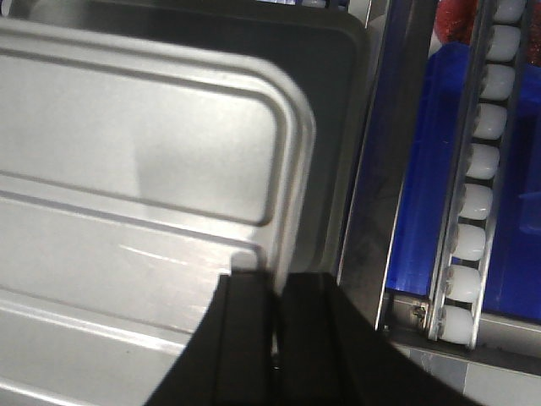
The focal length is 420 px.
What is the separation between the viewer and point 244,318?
0.091 m

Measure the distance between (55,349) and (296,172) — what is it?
108 millimetres

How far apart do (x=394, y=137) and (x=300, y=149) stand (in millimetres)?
240

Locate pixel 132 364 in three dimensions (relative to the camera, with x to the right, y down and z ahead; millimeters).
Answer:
(-47, 60, 145)

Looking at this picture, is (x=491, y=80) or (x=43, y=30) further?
(x=491, y=80)

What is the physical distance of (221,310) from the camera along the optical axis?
0.311ft

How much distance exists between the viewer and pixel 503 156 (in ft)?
1.179

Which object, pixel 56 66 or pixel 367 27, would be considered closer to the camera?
pixel 56 66

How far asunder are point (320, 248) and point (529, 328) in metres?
0.181

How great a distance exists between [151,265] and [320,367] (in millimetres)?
77

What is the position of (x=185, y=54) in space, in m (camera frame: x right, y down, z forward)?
(-0.024, -0.039, 0.122)

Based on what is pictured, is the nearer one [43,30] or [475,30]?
[43,30]

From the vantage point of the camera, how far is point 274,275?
0.378 feet

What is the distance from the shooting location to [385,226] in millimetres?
334

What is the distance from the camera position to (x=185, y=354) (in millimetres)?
78

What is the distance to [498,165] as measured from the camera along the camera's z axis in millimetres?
359

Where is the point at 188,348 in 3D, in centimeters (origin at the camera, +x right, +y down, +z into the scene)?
(-1.5, 3.1, 8.0)

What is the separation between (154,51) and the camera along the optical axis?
123 mm

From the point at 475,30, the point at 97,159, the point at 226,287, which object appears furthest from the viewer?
the point at 475,30

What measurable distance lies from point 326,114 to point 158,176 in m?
0.251

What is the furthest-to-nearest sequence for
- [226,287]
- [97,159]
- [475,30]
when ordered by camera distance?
[475,30], [97,159], [226,287]

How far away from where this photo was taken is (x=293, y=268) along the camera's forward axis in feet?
0.848

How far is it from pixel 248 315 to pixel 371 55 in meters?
0.319
